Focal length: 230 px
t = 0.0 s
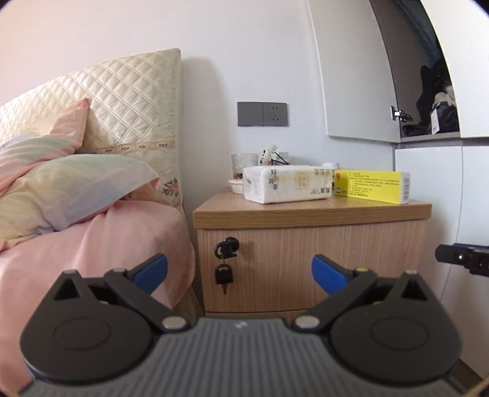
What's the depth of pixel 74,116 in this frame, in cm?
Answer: 50.1 cm
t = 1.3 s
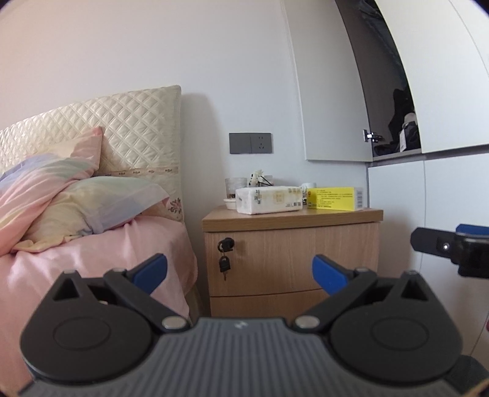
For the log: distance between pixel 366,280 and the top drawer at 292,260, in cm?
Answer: 38.9 cm
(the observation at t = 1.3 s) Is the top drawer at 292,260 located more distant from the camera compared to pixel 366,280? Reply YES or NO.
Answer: YES
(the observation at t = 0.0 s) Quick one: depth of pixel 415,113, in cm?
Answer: 72.9 cm
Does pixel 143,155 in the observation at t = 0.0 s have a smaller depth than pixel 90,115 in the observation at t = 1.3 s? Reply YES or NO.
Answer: YES
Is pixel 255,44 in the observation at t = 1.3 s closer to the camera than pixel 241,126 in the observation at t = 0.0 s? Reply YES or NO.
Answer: NO
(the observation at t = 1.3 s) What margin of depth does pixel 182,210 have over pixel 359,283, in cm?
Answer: 70.3 cm
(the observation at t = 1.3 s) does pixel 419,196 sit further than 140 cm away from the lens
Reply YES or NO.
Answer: NO
